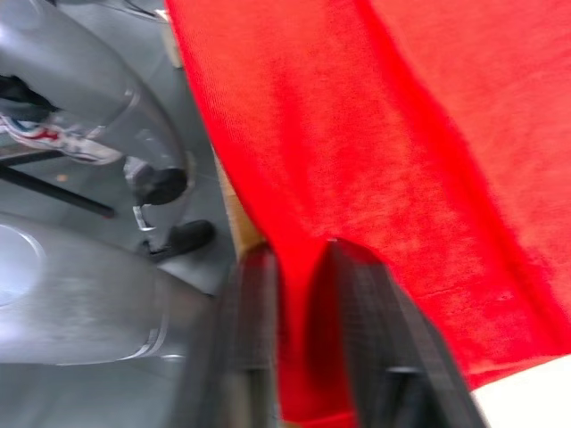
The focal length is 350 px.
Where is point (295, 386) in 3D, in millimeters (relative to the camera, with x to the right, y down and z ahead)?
(3, 44, 87)

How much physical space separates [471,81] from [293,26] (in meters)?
0.063

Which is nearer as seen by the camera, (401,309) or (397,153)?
(401,309)

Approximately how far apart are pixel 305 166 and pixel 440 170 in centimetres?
4.1

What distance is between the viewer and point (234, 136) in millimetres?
102

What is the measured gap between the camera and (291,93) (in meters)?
0.112

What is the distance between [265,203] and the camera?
97 millimetres

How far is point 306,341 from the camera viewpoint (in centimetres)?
8.9

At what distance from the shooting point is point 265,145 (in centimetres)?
10.3

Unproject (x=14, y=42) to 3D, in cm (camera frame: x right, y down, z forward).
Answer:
(-23.2, -14.5, 29.6)

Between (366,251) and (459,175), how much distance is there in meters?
0.046

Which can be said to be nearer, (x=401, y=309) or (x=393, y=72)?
(x=401, y=309)

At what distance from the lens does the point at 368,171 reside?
0.345 feet

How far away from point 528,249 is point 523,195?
1.6 cm

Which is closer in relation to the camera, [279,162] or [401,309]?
[401,309]

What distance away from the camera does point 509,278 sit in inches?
3.78

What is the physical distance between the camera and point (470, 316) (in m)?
0.093

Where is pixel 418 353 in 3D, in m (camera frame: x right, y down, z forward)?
(0.024, 0.026, 0.063)

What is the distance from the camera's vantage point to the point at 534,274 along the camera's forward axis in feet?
0.313

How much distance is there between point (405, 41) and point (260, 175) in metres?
0.071

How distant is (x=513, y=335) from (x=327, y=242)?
54mm
